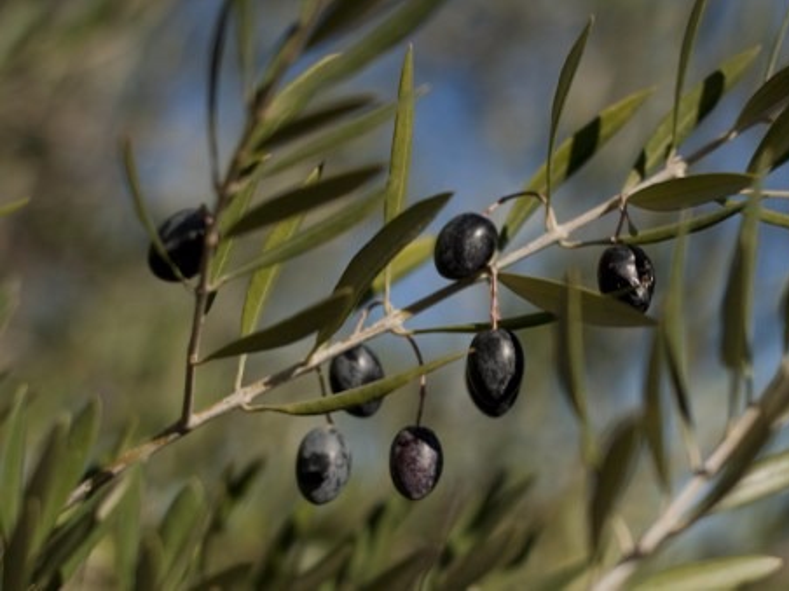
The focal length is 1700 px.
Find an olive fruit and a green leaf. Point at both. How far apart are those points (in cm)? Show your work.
Olive fruit: at (494, 370), depth ≈ 40.8 cm
Green leaf: at (358, 391), depth ≈ 37.5 cm
Offset across the image ≈ 3.1 cm
Depth offset = 40.8 - 37.5 = 3.3 cm
Straight-line distance = √(offset across the image² + depth offset²) = √(3.1² + 3.3²) = 4.5 cm
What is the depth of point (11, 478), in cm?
38.9
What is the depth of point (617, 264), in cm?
41.9
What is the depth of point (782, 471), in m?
0.398
